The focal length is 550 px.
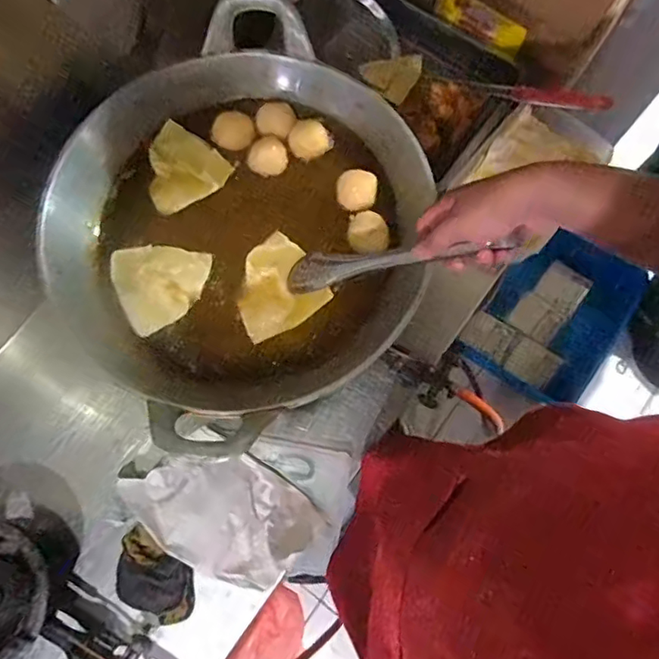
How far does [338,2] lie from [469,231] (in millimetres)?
653

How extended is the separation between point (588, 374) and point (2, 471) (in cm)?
138.0

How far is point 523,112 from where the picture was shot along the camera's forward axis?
883 mm

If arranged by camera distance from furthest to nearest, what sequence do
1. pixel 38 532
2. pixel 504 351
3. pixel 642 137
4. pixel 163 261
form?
pixel 642 137 → pixel 504 351 → pixel 38 532 → pixel 163 261

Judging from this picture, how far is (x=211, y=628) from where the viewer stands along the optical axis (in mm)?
765

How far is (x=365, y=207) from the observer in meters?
0.689

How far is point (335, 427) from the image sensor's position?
0.819 meters

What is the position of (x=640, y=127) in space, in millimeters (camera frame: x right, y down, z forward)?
(1011, -656, 1775)

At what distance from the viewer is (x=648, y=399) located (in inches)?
59.15

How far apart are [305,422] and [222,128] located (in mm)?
432

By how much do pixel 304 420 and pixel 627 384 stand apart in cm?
111.6

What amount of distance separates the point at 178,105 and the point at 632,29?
0.931 meters

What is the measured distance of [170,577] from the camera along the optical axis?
2.494 ft

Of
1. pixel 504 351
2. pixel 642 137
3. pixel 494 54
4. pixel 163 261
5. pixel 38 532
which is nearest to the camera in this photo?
pixel 163 261

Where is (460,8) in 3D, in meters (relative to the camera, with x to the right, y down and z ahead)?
(0.221, -0.541, 0.921)

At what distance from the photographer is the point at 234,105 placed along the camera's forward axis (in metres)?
0.734

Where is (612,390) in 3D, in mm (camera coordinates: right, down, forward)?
(796, 171, 1535)

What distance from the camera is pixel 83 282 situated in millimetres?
650

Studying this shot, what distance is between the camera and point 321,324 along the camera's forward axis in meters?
0.658

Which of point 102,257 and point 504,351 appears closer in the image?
point 102,257

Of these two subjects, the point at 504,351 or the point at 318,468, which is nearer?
the point at 318,468

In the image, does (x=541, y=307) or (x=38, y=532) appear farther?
(x=541, y=307)
